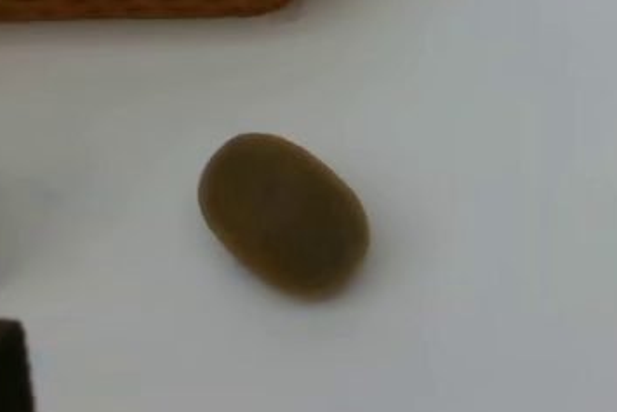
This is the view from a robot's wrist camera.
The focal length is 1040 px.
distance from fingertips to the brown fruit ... 308 mm
